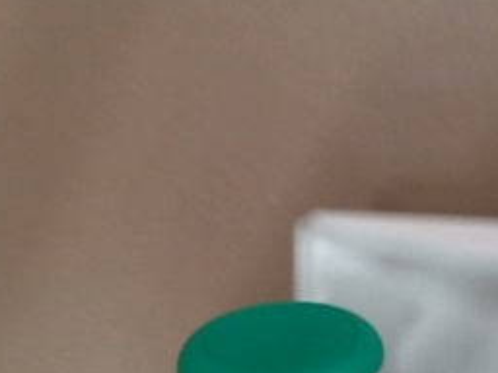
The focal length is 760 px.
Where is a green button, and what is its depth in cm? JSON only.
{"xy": [275, 362], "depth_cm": 13.6}
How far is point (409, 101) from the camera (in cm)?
26.7
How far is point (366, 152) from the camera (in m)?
0.27
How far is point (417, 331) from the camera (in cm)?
20.8
